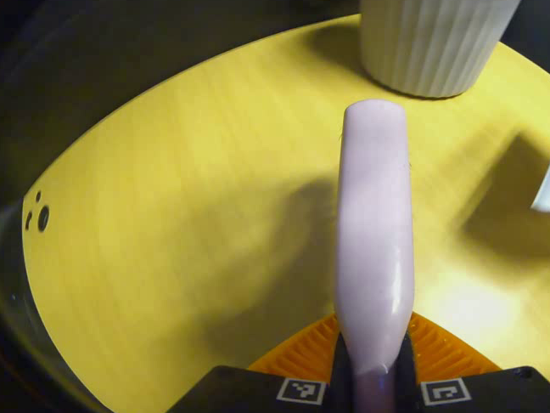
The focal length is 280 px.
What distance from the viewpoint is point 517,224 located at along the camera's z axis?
198mm

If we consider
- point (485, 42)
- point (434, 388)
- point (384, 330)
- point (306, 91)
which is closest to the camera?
point (434, 388)

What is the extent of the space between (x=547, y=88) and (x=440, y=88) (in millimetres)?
256

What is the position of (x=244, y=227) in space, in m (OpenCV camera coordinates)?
(-0.032, 0.024, 0.282)

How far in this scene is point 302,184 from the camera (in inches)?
11.14

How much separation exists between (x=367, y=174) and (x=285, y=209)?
158mm

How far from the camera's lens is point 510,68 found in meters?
0.282

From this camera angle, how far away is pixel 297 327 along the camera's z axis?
0.224m

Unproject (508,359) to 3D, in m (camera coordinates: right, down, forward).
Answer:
(0.201, 0.183, 0.149)

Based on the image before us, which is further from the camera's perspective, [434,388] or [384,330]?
[384,330]

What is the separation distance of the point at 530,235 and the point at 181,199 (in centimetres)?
39.5

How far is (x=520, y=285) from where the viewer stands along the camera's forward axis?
17.4cm

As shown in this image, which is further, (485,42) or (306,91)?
(306,91)

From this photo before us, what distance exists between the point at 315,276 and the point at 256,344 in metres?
0.096

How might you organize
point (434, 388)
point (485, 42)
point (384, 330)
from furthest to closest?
point (485, 42) > point (384, 330) > point (434, 388)

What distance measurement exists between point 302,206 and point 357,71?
0.244 m

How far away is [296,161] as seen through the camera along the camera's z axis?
29.8 centimetres

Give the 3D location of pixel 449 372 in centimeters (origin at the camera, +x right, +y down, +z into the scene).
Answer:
(5.7, 7.6, 7.0)

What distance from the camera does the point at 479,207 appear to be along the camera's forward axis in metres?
0.221

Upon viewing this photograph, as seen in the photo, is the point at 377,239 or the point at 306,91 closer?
the point at 377,239

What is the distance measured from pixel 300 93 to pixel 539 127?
1.156 feet

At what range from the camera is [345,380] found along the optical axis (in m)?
0.087

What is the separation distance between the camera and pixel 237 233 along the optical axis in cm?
28.2
